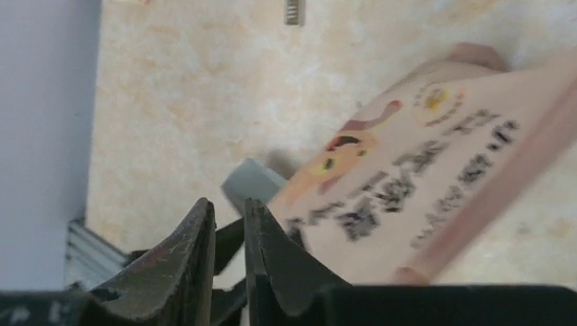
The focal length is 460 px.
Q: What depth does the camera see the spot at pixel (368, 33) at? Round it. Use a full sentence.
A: The spot at pixel (368, 33) appears at a camera distance of 47 cm.
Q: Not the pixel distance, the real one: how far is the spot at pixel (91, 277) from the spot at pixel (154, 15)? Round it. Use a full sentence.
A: A straight line from the spot at pixel (91, 277) to the spot at pixel (154, 15) would be 49 cm long.
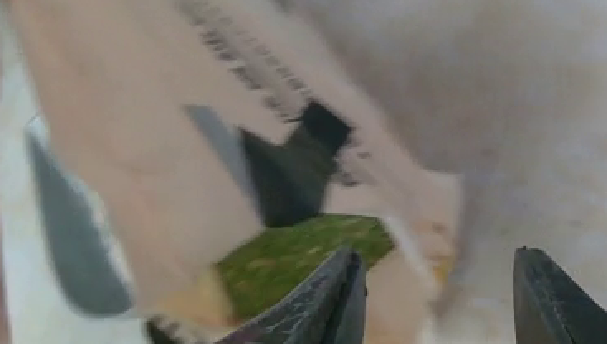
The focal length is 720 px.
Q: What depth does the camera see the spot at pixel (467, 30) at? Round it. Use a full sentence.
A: The spot at pixel (467, 30) appears at a camera distance of 38 cm.
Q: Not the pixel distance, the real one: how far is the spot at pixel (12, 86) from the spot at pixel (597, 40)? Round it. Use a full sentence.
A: A straight line from the spot at pixel (12, 86) to the spot at pixel (597, 40) would be 37 cm long.
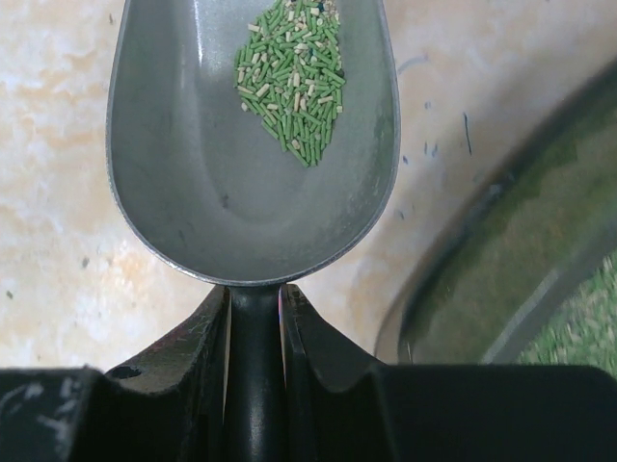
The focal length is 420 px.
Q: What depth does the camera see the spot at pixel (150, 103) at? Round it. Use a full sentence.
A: The spot at pixel (150, 103) appears at a camera distance of 13 cm.
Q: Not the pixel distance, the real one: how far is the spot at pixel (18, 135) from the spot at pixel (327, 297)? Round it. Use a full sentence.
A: A straight line from the spot at pixel (18, 135) to the spot at pixel (327, 297) would be 26 cm long.
